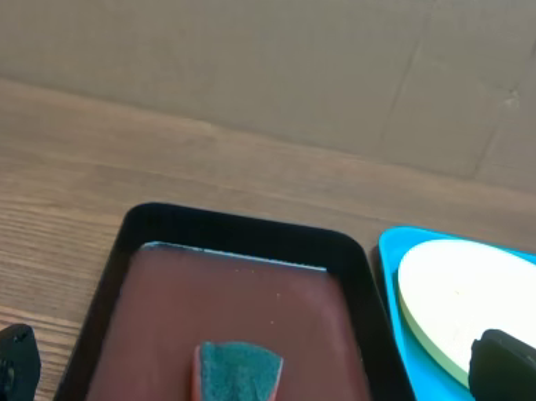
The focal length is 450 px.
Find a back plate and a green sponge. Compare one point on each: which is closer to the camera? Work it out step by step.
Back plate: pixel (517, 307), depth ≈ 38.9 cm
Green sponge: pixel (237, 383), depth ≈ 24.7 cm
Compare the depths: 24.7 < 38.9
Answer: green sponge
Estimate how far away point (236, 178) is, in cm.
49.6
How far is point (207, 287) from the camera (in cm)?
33.7
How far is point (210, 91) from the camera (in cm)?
57.5
